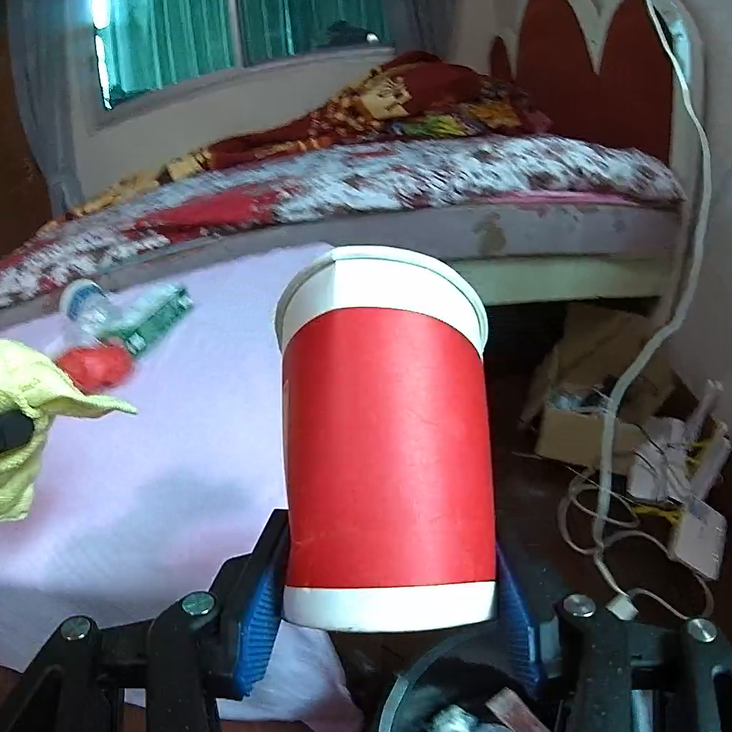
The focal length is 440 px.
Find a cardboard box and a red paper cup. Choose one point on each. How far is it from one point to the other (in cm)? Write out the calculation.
Cardboard box: pixel (599, 346), depth ≈ 90.0 cm
Red paper cup: pixel (382, 333), depth ≈ 9.1 cm
Difference across the image ≈ 50.3 cm
Depth difference = 90.0 - 9.1 = 80.9 cm
Total distance = √(difference across the image² + depth difference²) = √(50.3² + 80.9²) = 95.3 cm
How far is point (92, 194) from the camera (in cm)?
173.5
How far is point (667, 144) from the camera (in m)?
0.642
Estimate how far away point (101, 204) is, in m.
1.222
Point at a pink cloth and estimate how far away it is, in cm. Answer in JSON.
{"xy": [143, 502], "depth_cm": 26.9}
